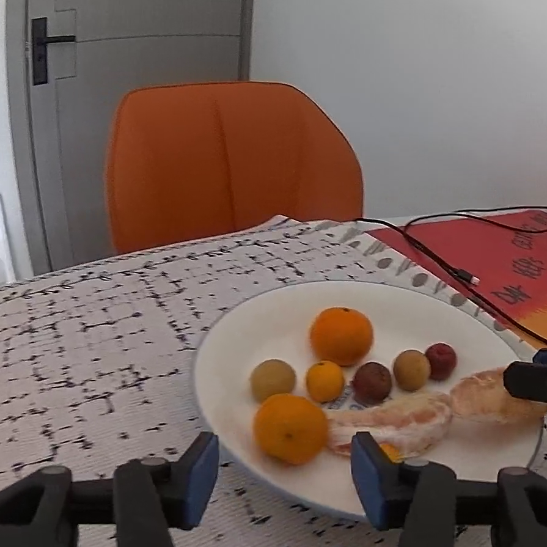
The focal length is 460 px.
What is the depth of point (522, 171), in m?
0.794
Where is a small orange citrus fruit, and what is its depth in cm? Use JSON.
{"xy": [290, 424], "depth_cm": 21.7}
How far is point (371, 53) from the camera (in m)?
1.021
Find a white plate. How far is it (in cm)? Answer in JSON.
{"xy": [266, 327], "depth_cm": 30.5}
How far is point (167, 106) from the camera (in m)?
0.643
